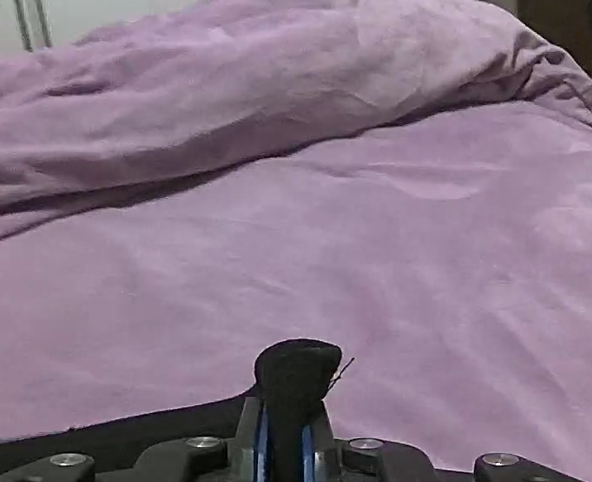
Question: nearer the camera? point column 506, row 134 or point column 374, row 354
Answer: Point column 374, row 354.

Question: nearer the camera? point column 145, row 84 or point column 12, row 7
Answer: Point column 145, row 84.

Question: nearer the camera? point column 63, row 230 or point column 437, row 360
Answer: Point column 437, row 360.

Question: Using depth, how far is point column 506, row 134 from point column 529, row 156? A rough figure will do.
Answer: About 8 cm.

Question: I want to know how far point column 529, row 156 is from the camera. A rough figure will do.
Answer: About 56 cm.

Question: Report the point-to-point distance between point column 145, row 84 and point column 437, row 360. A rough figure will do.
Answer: About 49 cm.

